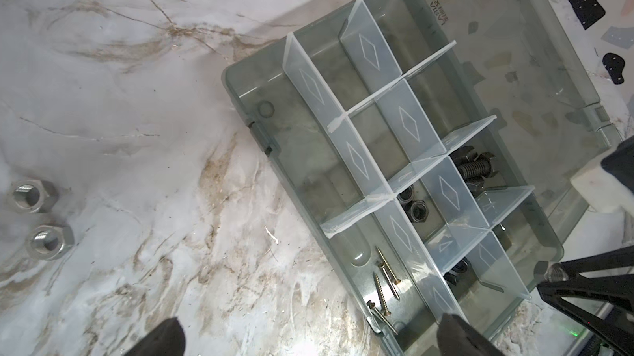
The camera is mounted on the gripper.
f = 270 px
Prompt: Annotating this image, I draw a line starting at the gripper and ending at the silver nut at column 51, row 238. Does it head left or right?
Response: left

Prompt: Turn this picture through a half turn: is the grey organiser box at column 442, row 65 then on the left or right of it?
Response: left

